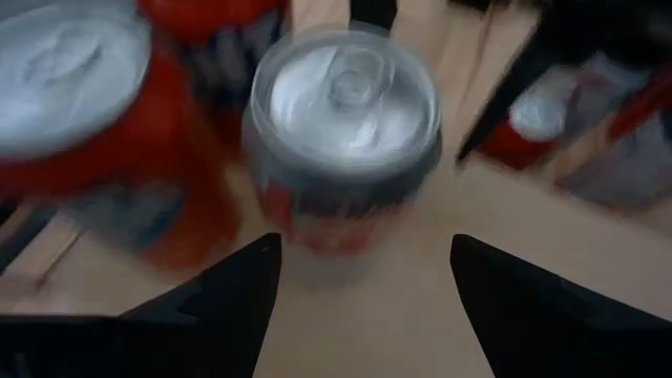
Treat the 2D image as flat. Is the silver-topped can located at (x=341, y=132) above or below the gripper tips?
Above.
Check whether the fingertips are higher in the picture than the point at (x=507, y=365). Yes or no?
Yes.
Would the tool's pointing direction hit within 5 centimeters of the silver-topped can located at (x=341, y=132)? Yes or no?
Yes.
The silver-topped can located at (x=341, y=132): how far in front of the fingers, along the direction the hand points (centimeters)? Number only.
1
